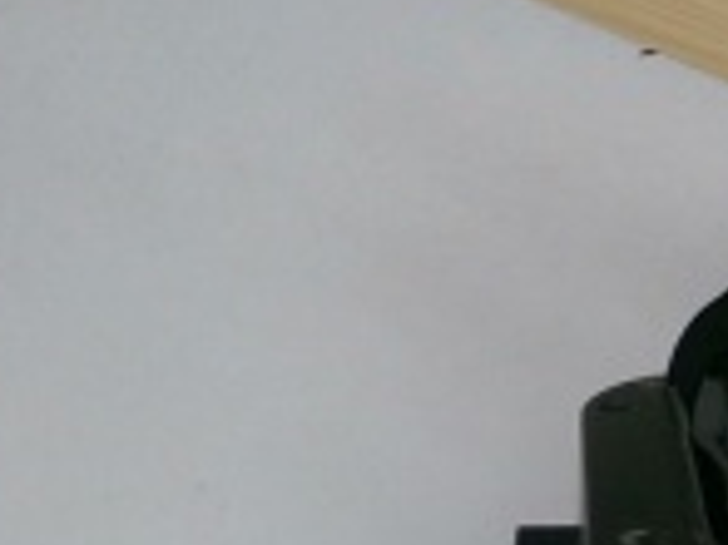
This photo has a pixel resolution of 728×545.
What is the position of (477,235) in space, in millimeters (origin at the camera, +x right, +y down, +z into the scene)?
(22, -7, 207)

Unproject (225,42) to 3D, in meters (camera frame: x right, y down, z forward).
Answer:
(-0.030, -0.052, 0.266)

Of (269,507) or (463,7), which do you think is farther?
(463,7)

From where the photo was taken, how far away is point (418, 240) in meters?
0.211

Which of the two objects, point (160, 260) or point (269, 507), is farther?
point (160, 260)

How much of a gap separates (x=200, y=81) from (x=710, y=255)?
125 millimetres

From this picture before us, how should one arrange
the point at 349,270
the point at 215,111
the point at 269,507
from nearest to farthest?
the point at 269,507 → the point at 349,270 → the point at 215,111

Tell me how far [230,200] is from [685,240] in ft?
0.306

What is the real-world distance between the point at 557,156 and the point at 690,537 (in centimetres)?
15.0

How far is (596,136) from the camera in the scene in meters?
0.217

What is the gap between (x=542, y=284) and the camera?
0.195 meters

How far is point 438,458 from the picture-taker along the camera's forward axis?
0.177 m

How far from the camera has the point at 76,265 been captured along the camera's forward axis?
230mm

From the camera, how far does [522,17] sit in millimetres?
246

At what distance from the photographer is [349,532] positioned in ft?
0.568

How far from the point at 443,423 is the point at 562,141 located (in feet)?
0.225

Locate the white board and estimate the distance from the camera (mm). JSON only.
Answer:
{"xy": [27, 289], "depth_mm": 229}

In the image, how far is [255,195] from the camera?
230 millimetres
